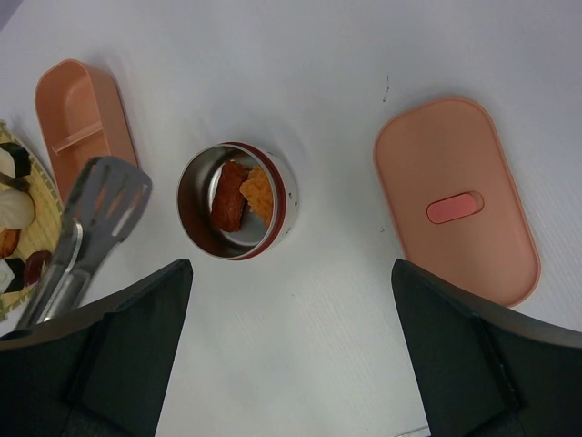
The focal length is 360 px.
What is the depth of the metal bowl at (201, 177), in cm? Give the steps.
Actual span ~ 12.2 cm
Opposite edges: (177, 201), (297, 201)
Span in the image = 297 - 177 = 120 px
Distance = focal length * actual span / span in the image = 360 * 12.2 / 120 = 36.6 cm
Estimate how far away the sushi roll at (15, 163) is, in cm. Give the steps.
Actual span ~ 4.6 cm
Opposite edges: (15, 144), (15, 177)
Span in the image = 177 - 144 = 33 px
Distance = focal length * actual span / span in the image = 360 * 4.6 / 33 = 50.2 cm
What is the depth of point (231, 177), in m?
0.366
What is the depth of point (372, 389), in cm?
35.9
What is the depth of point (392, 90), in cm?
32.6
